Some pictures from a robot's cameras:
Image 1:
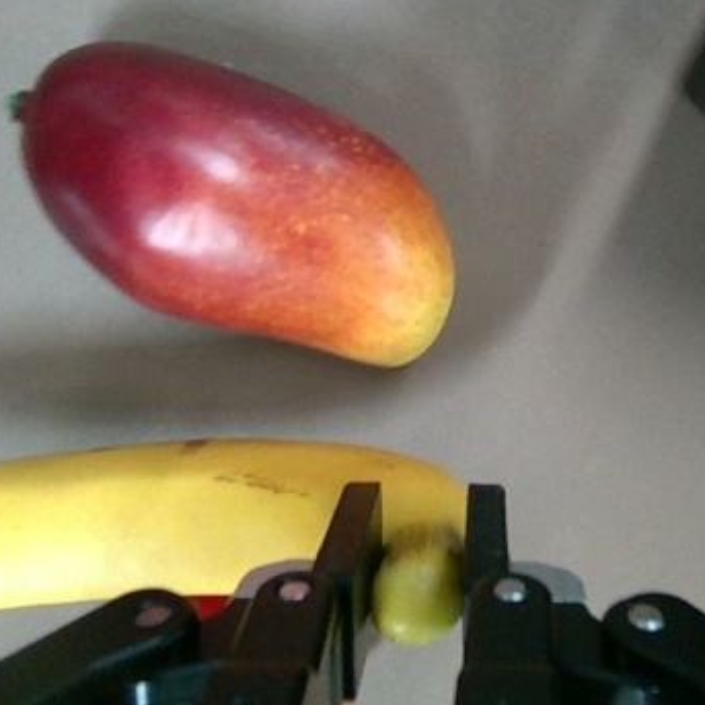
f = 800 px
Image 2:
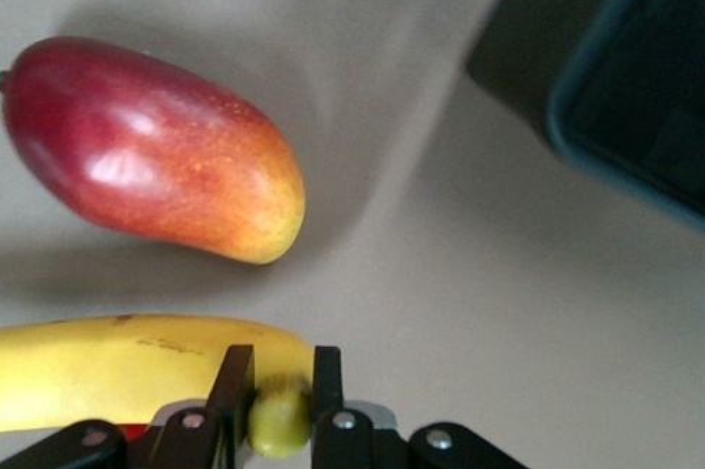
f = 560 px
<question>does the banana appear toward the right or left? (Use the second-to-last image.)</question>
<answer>Left.</answer>
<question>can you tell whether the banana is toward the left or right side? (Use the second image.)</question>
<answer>Left.</answer>
